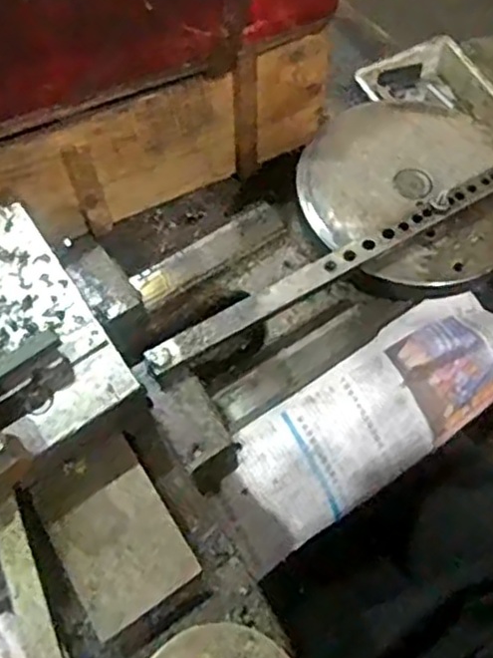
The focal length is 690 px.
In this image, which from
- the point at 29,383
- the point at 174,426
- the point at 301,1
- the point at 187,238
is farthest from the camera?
the point at 187,238

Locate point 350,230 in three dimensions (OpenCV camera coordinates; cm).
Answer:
(8.2, -7.9, 54.2)

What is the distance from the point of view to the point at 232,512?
0.576m

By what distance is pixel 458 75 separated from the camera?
783mm

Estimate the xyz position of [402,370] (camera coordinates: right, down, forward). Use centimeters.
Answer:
(13.7, 3.4, 61.3)

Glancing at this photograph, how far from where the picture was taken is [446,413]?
621mm

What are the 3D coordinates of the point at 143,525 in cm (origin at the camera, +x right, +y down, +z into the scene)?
(-6.3, 11.8, 43.8)

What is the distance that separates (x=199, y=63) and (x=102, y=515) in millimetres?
385

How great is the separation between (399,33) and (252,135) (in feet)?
6.129

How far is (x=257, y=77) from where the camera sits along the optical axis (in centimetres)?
63.8

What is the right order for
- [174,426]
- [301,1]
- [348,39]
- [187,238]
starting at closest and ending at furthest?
[174,426] → [301,1] → [187,238] → [348,39]

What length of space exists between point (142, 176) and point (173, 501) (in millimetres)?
350

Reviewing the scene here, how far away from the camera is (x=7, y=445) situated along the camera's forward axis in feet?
1.298

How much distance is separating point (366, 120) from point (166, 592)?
0.411 meters

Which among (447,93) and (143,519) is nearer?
(143,519)

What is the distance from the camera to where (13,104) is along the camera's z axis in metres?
0.546

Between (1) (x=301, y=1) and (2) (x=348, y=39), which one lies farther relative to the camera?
(2) (x=348, y=39)

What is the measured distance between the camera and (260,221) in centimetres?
58.0

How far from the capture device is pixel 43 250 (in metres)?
0.481

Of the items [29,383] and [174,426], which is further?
[174,426]

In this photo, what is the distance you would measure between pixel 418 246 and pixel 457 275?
0.121ft

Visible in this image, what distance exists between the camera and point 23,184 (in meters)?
0.618

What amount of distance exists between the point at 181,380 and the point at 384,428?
20.2 centimetres
